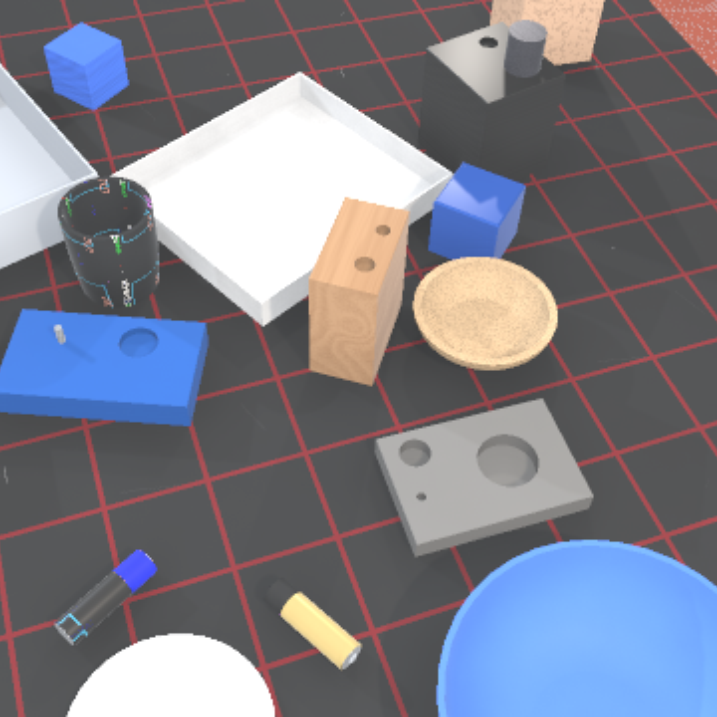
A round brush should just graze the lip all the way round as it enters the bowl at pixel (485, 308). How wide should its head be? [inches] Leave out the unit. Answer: 3
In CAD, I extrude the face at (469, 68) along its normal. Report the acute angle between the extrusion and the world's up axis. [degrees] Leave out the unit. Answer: 1
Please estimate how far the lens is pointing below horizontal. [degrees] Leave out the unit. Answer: 51
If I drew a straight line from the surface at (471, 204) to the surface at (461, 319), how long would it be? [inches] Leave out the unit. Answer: 3
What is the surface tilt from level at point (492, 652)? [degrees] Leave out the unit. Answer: 44
